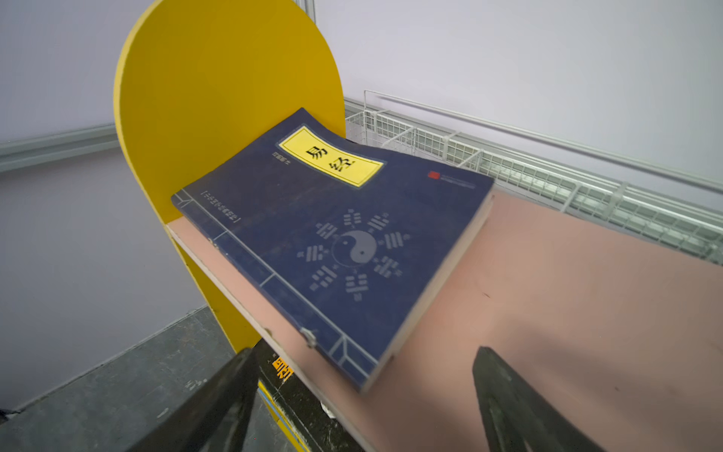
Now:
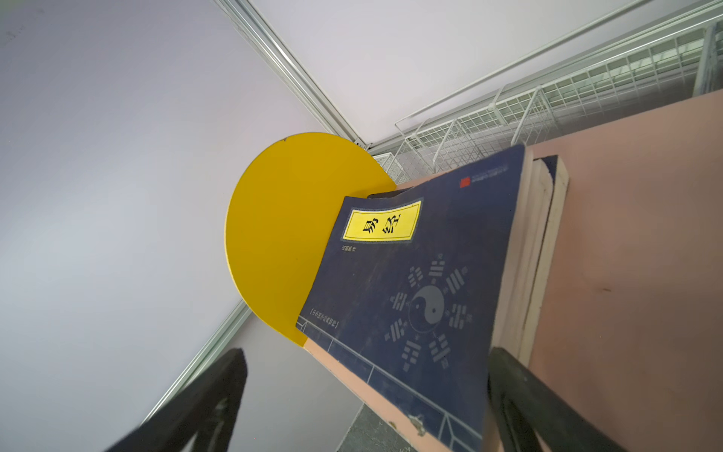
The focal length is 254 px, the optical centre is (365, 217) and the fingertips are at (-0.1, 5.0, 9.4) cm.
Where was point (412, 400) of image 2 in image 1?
[311, 315]
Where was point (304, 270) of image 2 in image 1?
[214, 149]
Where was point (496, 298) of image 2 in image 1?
[432, 271]
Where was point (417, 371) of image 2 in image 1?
[325, 294]
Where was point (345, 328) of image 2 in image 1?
[248, 227]
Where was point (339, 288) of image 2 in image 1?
[253, 188]
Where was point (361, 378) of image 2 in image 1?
[250, 279]
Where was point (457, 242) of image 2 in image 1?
[407, 213]
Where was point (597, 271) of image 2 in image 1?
[485, 281]
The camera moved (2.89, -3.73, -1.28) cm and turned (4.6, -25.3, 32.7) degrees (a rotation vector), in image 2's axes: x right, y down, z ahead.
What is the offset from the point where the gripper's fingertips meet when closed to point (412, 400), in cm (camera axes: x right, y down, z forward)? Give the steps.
Match in image 1: (311, 315)
Lens distortion: small
Corrected for the turn = (311, 315) rotated by (-4.6, 25.3, -32.7) degrees = (494, 326)
Shift in x = 494 - 412 = 82 px
Pixels from centre = 494 - 365 = 129 px
Depth = (focal length * move right - pixels from centre * move ahead) / shift = (254 * 2.89 - 129 * (-1.28)) / 82 = (734.06 - (-165.12)) / 82 = 899.18 / 82 = 11.0 cm
Right of the camera ~ 2.0 cm
Down from the camera ~ 7.4 cm
Offset = (right, down, depth) - fingertips = (2.0, 7.4, 11.0) - (-0.1, 5.0, 9.4) = (2.1, 2.4, 1.6) cm
Between the fingers? no
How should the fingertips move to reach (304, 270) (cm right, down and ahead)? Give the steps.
Match in image 1: (214, 149)
Lens distortion: small, but non-square pixels can throw off triangulation
Depth ~ 24.4 cm
Right of the camera ~ -5.9 cm
Down from the camera ~ 4.8 cm
Offset = (right, down, depth) - fingertips = (-5.9, 4.8, 24.4) - (-0.1, 5.0, 9.4) = (-5.8, -0.2, 15.0) cm
Between the fingers? no
